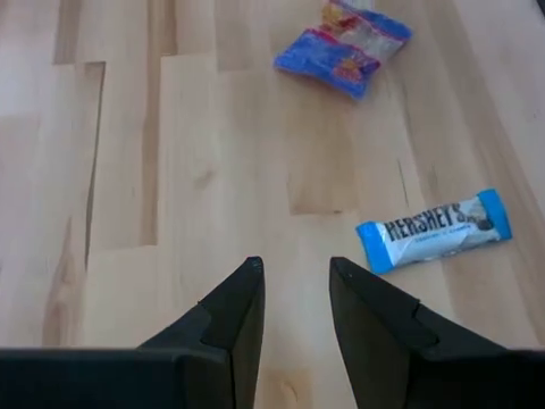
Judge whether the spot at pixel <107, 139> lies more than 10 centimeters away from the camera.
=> Yes
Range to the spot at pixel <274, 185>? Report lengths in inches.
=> 9.8 inches
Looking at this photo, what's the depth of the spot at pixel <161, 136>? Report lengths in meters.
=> 0.262 meters
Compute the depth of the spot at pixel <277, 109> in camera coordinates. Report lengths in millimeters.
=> 272 millimeters
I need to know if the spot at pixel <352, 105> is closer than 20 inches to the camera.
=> Yes
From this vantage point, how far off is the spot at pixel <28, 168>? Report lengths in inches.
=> 9.9 inches
